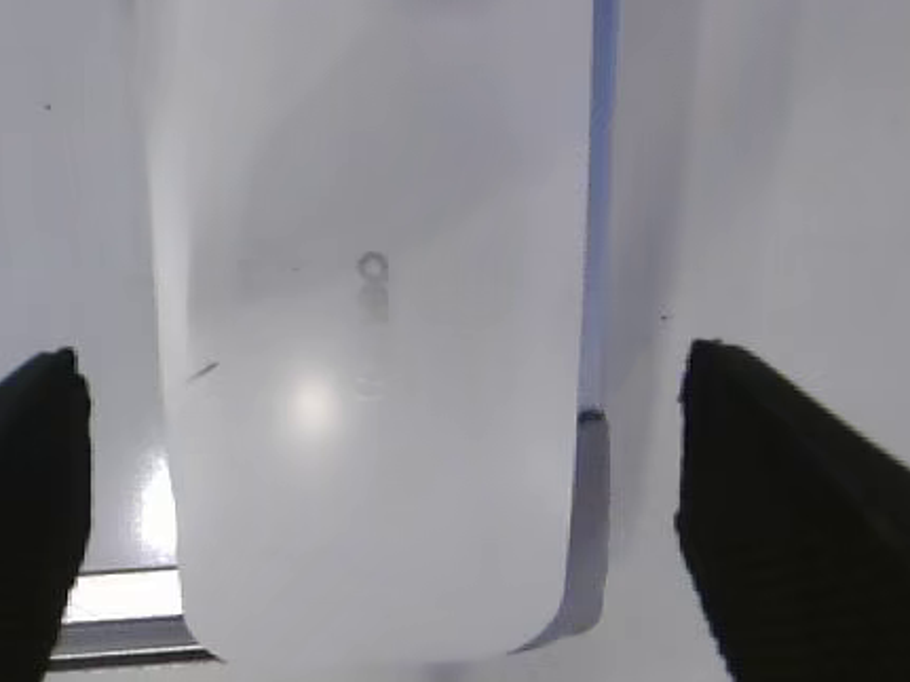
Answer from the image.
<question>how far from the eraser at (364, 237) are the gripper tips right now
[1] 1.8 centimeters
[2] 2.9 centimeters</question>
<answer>2</answer>
